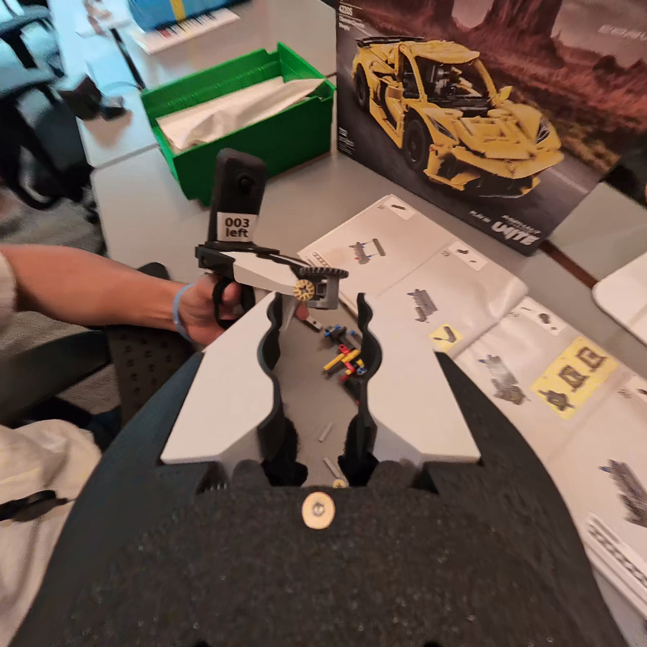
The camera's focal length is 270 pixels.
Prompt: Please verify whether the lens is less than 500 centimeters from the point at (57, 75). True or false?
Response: True

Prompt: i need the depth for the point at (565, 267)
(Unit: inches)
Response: 14.7 inches

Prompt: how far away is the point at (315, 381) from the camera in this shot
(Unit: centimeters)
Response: 33.8 centimeters

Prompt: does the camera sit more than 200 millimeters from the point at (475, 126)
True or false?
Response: True

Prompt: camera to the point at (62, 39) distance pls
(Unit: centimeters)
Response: 87.1 centimeters

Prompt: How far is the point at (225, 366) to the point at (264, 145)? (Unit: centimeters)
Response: 47.3 centimeters

